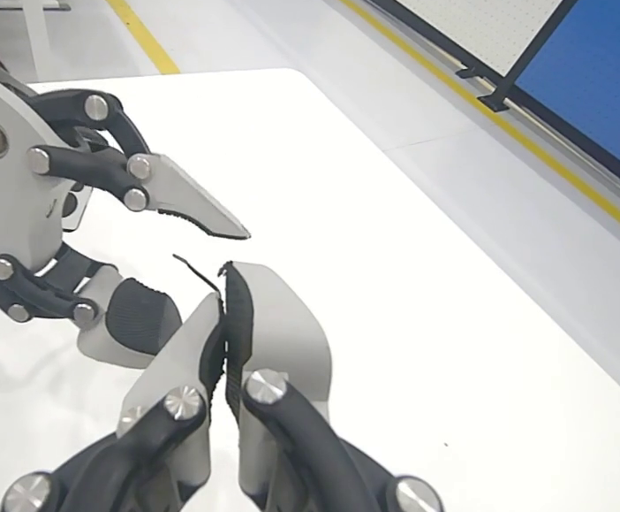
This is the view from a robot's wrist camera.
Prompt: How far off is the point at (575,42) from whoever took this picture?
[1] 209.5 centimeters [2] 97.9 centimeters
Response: 1

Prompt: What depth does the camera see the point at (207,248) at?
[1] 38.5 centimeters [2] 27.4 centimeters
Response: 1

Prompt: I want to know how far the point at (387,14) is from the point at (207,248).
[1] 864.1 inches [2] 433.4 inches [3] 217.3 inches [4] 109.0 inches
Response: 4

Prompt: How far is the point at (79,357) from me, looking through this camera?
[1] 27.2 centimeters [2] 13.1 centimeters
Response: 1

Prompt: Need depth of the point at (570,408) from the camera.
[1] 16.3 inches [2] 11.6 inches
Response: 1

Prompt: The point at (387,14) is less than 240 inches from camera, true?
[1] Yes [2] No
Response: 1

